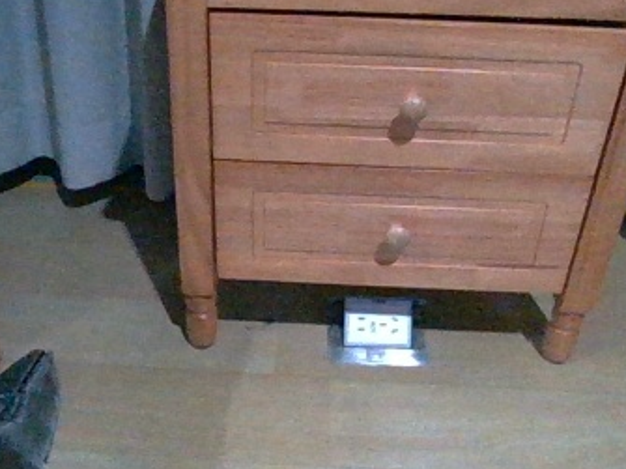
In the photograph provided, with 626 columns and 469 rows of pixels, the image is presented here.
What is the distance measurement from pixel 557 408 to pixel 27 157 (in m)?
0.782

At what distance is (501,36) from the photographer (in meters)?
0.636

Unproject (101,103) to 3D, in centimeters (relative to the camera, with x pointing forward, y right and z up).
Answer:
(99.7, -28.6, 17.7)

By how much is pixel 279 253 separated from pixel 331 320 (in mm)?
208

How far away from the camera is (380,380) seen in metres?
0.842

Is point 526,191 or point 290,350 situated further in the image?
point 290,350

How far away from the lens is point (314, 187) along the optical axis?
0.714m

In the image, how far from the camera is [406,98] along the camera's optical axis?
666 mm

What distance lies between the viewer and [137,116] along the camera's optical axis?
1.062 meters

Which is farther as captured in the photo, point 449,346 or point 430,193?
point 449,346

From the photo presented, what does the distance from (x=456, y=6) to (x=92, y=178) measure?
2.012 ft

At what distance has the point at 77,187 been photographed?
103.7 cm

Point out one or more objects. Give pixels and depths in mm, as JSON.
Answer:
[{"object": "drawer", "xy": [415, 96], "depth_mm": 663}]

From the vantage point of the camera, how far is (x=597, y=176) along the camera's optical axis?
2.310 ft

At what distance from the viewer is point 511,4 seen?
2.025 ft

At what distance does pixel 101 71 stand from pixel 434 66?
1.666ft

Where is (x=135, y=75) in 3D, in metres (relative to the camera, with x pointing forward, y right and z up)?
(1.010, -0.243, 0.217)

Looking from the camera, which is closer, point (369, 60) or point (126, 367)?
point (369, 60)
